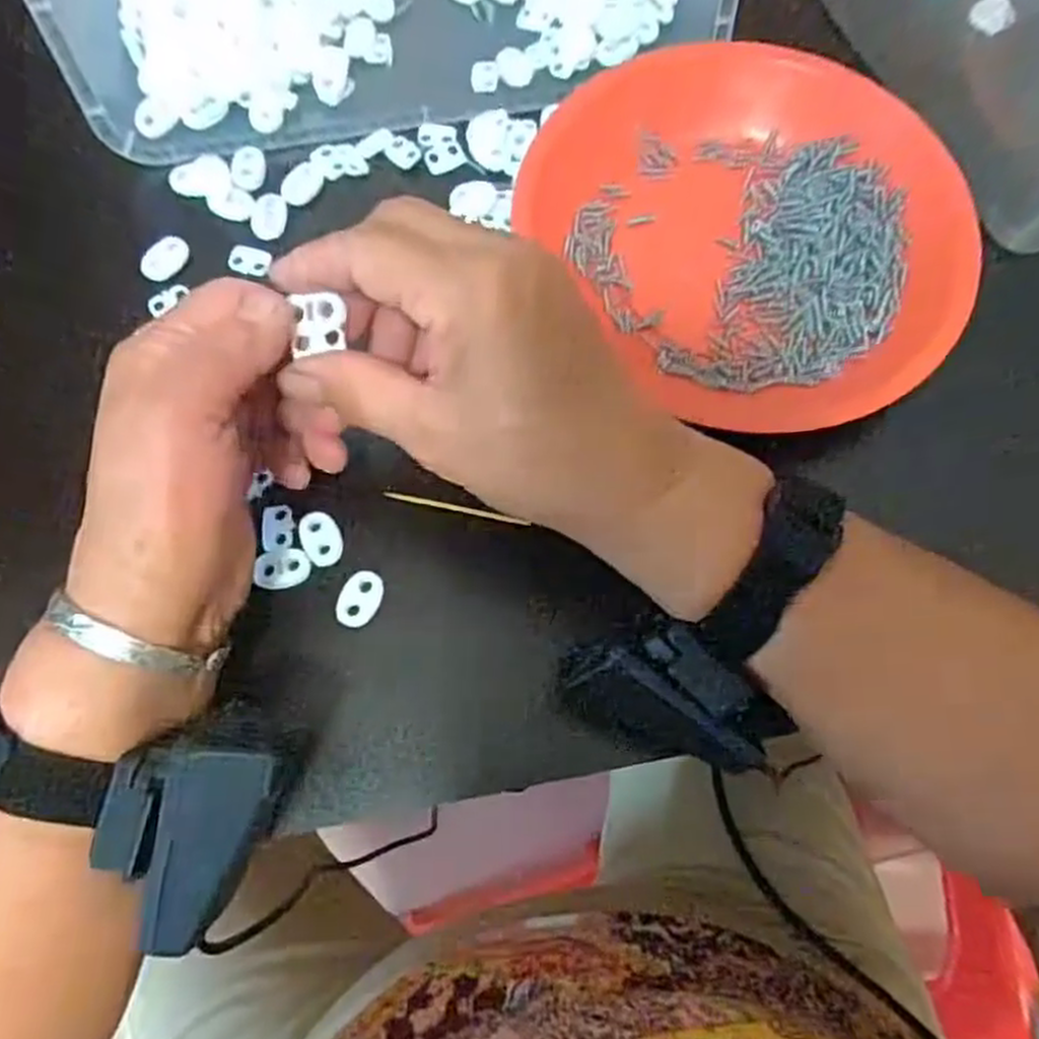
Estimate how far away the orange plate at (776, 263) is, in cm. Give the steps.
Edge pixels: (509, 224), (980, 224)
Physical span ≈ 20.9 cm
Apparent span = 980 - 509 = 471 px
Focal length ≈ 790 px
Depth = focal length × physical span / apparent span = 790 × 20.9 / 471 = 35.1 cm
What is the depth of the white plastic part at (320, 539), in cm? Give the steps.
Edge pixels: (320, 511), (320, 567)
Physical span ≈ 2.2 cm
Apparent span = 567 - 511 = 56 px
Depth = focal length × physical span / apparent span = 790 × 2.2 / 56 = 31.0 cm
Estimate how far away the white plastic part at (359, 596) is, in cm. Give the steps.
Edge pixels: (359, 571), (359, 628)
Physical span ≈ 2.3 cm
Apparent span = 628 - 571 = 57 px
Depth = focal length × physical span / apparent span = 790 × 2.3 / 57 = 31.9 cm
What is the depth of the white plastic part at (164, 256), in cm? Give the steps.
Edge pixels: (184, 240), (145, 278)
Physical span ≈ 2.4 cm
Apparent span = √((184 - 145)² + (278 - 240)²) = 54 px
Depth = focal length × physical span / apparent span = 790 × 2.4 / 54 = 35.1 cm
